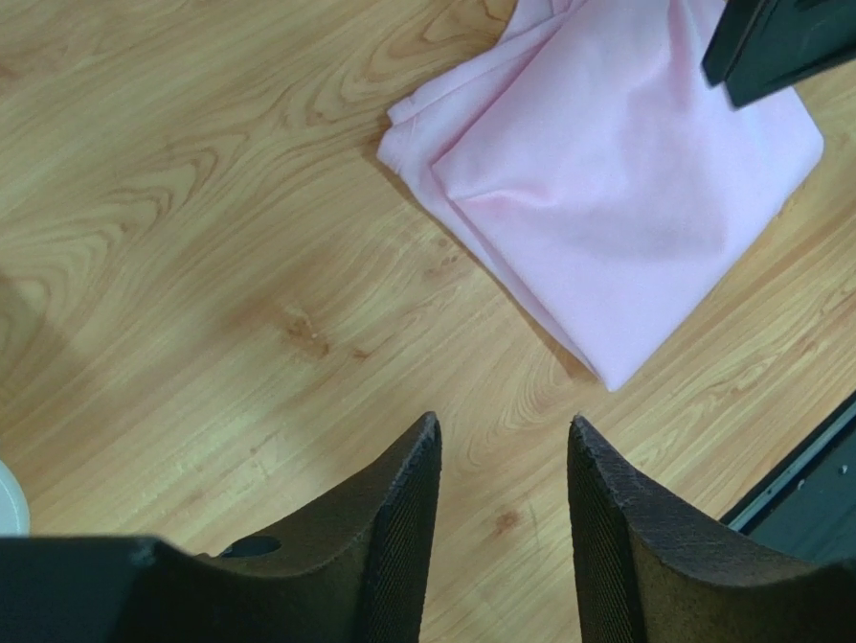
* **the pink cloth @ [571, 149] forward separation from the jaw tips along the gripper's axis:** 22 cm.
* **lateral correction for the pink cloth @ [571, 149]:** Right.
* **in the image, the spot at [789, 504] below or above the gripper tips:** Below.
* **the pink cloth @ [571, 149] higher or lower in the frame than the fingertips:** Higher.
